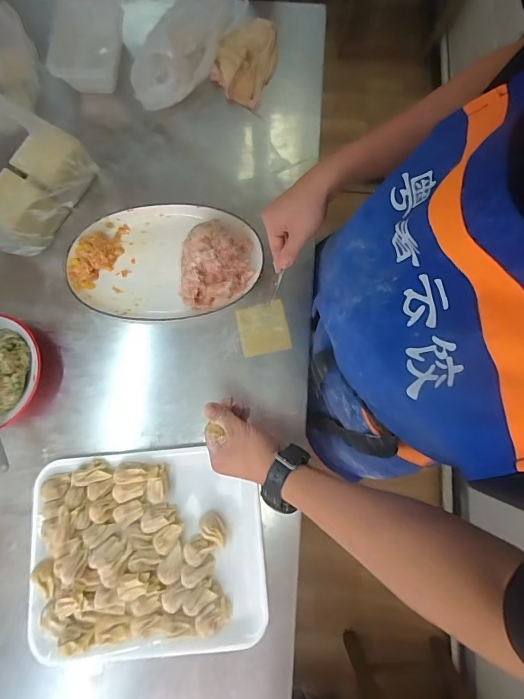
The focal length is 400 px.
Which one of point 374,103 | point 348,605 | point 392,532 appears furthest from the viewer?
point 374,103

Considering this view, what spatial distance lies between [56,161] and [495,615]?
762 millimetres

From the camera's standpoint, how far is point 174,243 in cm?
64.5

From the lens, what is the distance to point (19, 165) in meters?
0.579

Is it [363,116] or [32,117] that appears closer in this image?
[32,117]

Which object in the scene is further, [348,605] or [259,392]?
[348,605]

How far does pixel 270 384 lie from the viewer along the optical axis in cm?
64.6

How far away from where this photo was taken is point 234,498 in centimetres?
63.5

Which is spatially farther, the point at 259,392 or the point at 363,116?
the point at 363,116

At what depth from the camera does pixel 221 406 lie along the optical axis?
50.8 centimetres

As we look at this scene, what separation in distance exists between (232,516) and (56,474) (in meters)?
0.264

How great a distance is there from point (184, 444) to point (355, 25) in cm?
180.6

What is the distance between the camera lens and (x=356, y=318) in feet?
1.178

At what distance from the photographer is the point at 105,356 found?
647 mm

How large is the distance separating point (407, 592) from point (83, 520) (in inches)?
17.72

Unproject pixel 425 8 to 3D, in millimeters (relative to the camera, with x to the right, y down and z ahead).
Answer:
(696, -1453, 1470)

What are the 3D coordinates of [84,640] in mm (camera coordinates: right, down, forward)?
(-238, 372, 599)

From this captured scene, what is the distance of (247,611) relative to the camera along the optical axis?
0.621 meters

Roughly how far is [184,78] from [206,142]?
0.118 metres

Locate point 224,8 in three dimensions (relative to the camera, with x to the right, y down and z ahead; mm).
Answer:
(-78, -692, 691)

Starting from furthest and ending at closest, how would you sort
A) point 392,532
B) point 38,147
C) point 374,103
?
point 374,103, point 38,147, point 392,532

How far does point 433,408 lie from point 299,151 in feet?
1.868

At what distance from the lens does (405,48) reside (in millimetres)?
1596
